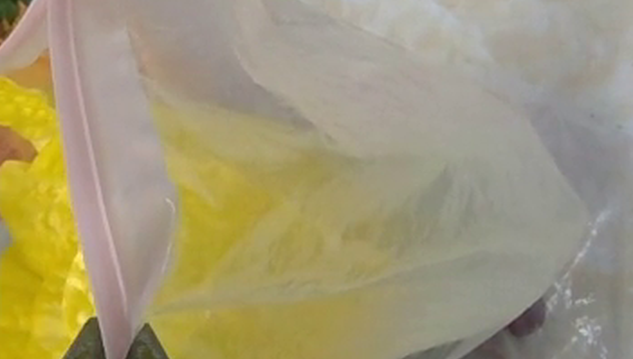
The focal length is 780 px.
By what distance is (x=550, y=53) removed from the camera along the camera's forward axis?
38.3cm

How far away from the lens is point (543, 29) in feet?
1.268

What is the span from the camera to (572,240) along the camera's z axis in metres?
0.356

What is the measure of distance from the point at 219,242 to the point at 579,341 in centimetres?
22.8

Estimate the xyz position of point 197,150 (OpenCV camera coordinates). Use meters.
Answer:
(-0.027, -0.007, 0.176)

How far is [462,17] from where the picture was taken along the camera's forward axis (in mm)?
405

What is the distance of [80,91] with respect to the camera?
148 millimetres

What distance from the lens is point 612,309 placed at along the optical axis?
0.353m

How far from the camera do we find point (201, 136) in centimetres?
17.9

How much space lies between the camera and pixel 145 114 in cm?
16.3

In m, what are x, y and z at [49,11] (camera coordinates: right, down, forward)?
(-0.054, -0.035, 0.154)

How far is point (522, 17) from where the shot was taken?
39.2cm

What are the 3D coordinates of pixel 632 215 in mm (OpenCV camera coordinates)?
(127, 16, 357)
